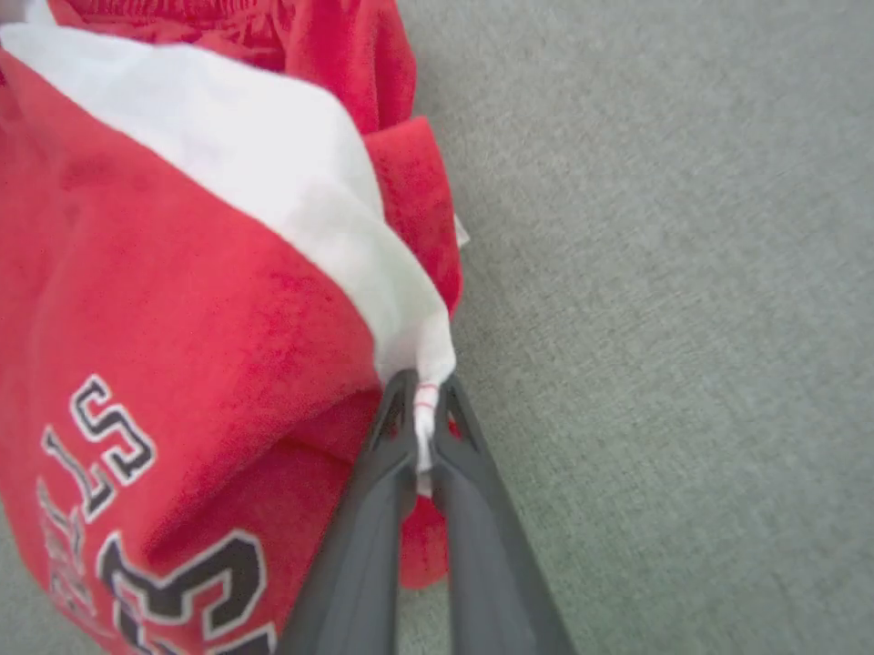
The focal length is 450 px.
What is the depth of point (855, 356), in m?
0.127
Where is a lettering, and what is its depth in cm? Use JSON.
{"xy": [163, 600], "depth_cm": 7.0}
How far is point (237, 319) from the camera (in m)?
0.077
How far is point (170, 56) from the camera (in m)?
0.110
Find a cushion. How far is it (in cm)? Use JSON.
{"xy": [709, 274], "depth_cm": 13.5}
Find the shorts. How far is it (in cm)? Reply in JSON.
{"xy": [145, 300], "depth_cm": 8.5}
